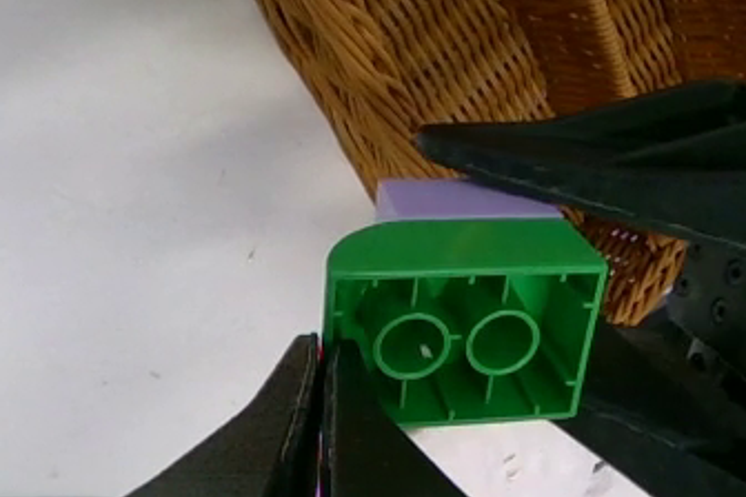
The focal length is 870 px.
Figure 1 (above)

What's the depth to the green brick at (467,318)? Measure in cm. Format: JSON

{"result_cm": 14.7}

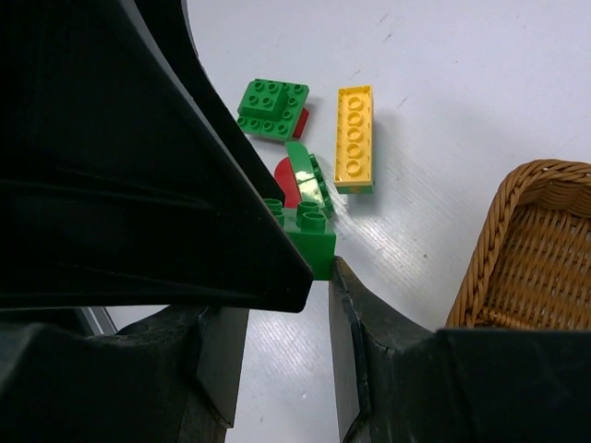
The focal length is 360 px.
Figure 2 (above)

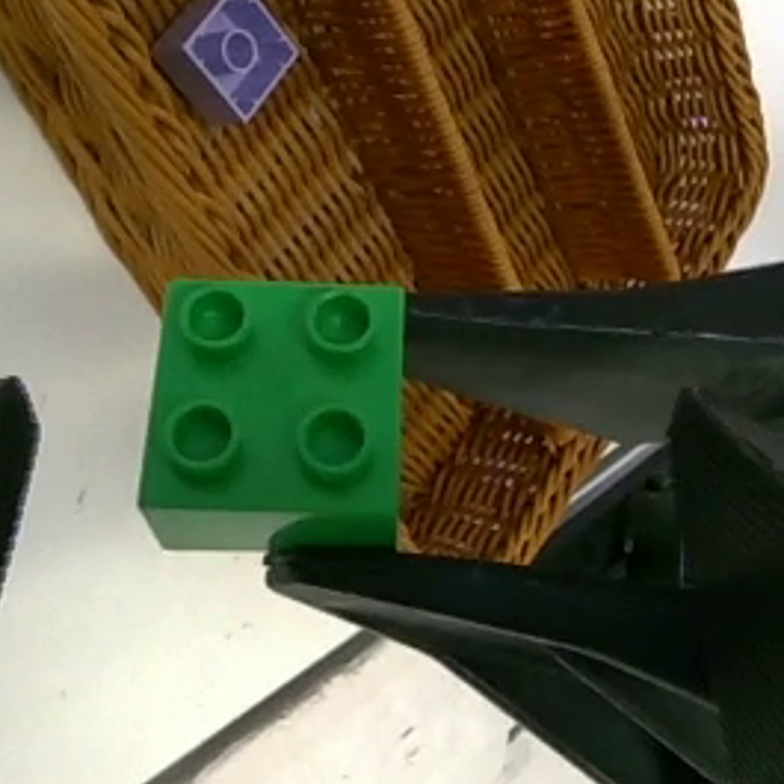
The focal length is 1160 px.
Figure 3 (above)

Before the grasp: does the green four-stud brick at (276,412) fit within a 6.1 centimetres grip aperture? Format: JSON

{"result": true}

